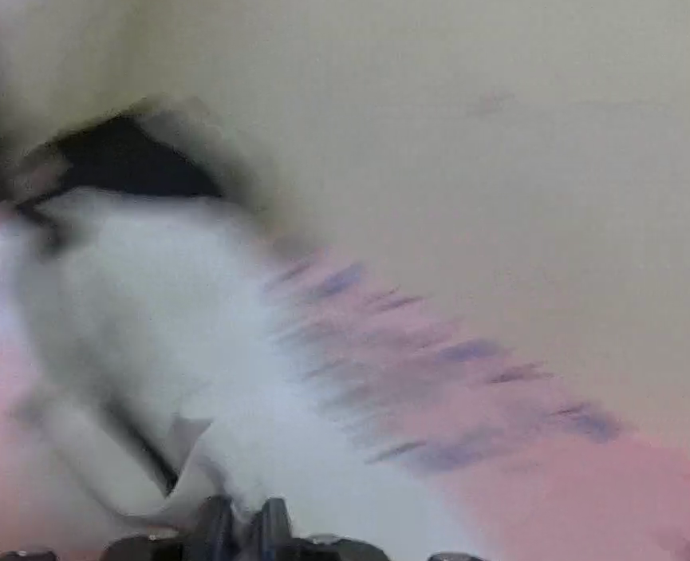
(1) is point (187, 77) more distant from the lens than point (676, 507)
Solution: yes
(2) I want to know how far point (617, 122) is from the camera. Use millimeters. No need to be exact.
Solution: 466 mm
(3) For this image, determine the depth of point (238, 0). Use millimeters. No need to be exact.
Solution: 673 mm
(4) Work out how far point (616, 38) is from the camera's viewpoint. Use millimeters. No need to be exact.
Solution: 457 mm
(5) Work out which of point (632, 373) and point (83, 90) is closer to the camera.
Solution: point (632, 373)
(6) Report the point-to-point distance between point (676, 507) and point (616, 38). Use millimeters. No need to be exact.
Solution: 397 mm
